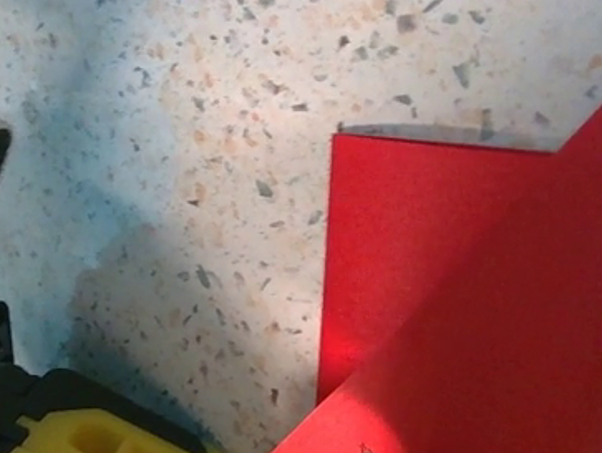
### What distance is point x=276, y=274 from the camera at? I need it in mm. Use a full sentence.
In this image, the depth of point x=276, y=274 is roughly 127 millimeters.

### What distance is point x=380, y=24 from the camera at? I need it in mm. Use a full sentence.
In this image, the depth of point x=380, y=24 is roughly 107 millimeters.

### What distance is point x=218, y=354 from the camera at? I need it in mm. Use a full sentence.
In this image, the depth of point x=218, y=354 is roughly 140 millimeters.

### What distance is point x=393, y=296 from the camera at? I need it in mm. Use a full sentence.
In this image, the depth of point x=393, y=296 is roughly 110 millimeters.

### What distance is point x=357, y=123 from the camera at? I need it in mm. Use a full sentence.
In this image, the depth of point x=357, y=123 is roughly 112 millimeters.

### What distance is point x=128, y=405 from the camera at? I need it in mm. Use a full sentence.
In this image, the depth of point x=128, y=405 is roughly 142 millimeters.

